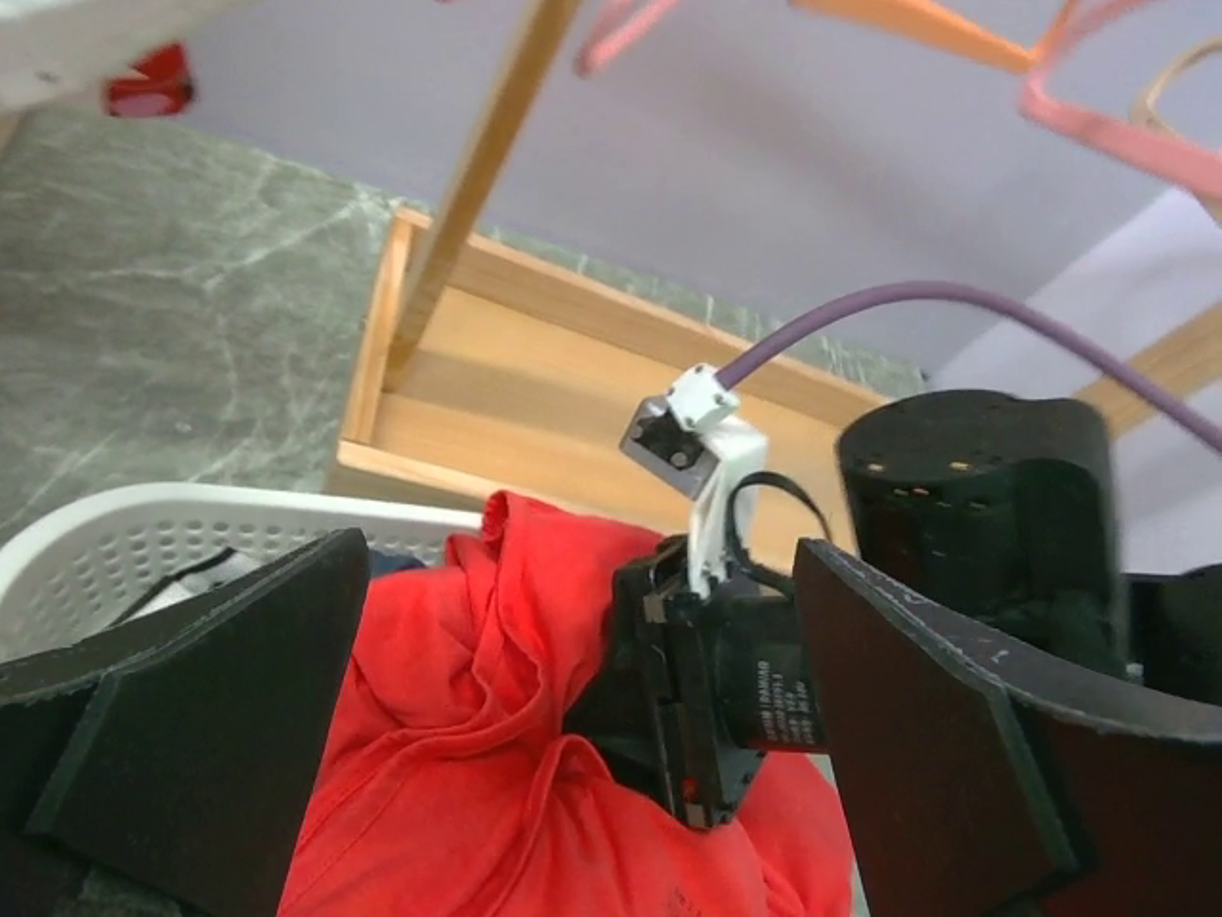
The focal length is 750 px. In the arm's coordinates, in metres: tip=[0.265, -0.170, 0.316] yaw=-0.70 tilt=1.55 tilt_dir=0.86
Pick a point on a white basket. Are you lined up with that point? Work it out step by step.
White basket: pixel (96, 554)
Where the gripper would land if lowered vertically: (356, 767)
Error right in the image ≈ -0.115 m
Error up in the image ≈ 0.087 m
Image right, in the arm's axes = (cos(yaw), sin(yaw)) = (cos(-0.70), sin(-0.70)) = (0.765, -0.644)
Image up, in the arm's axes = (-sin(yaw), cos(yaw)) = (0.644, 0.765)
Move = error right × image right + error up × image up = -0.115 × (0.765, -0.644) + 0.087 × (0.644, 0.765) = (-0.032, 0.141) m
Target = tip + move = (0.265, -0.170) + (-0.032, 0.141) = (0.233, -0.029) m
Length of the move = √((-0.032)² + 0.141²) = 0.145 m
Lined up (within 0.02 m)? 0.145 ≥ 0.02, so no
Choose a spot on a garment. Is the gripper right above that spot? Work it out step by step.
Garment: pixel (455, 807)
Where the gripper would land if lowered vertically: (356, 767)
Error right in the image ≈ 0.035 m
Error up in the image ≈ -0.011 m
Image right, in the arm's axes = (cos(yaw), sin(yaw)) = (cos(-0.70), sin(-0.70)) = (0.765, -0.644)
Image up, in the arm's axes = (-sin(yaw), cos(yaw)) = (0.644, 0.765)
Move = error right × image right + error up × image up = 0.035 × (0.765, -0.644) + (-0.011) × (0.644, 0.765) = (0.020, -0.031) m
Target = tip + move = (0.265, -0.170) + (0.020, -0.031) = (0.285, -0.201) m
Length of the move = √(0.020² + (-0.031)²) = 0.037 m
Lined up (within 0.02 m)? 0.037 ≥ 0.02, so no
